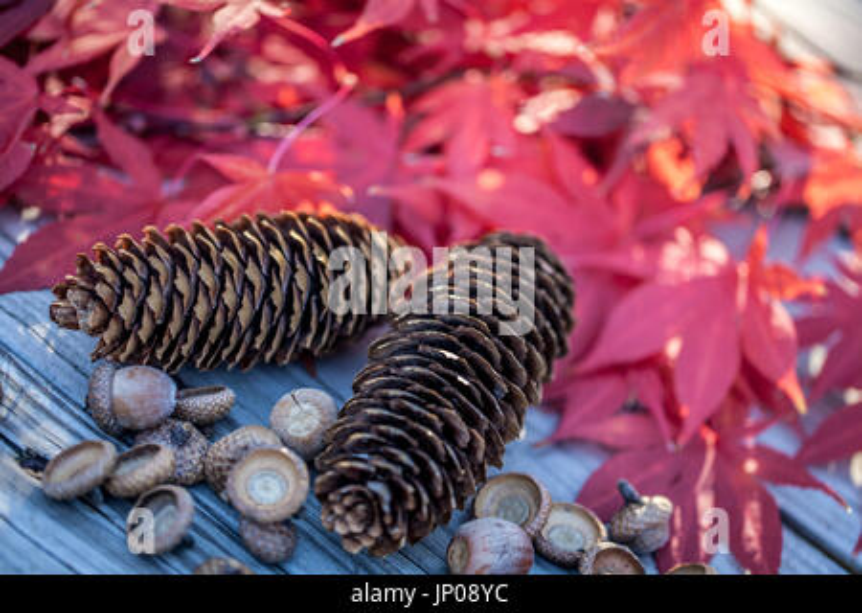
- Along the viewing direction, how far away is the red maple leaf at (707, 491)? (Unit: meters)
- about 0.374 meters
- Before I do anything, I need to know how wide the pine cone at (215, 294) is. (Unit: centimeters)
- about 3.7 centimeters
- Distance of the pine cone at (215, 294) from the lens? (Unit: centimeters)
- about 33.6 centimeters
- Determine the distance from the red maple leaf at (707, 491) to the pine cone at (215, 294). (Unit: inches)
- about 6.0 inches
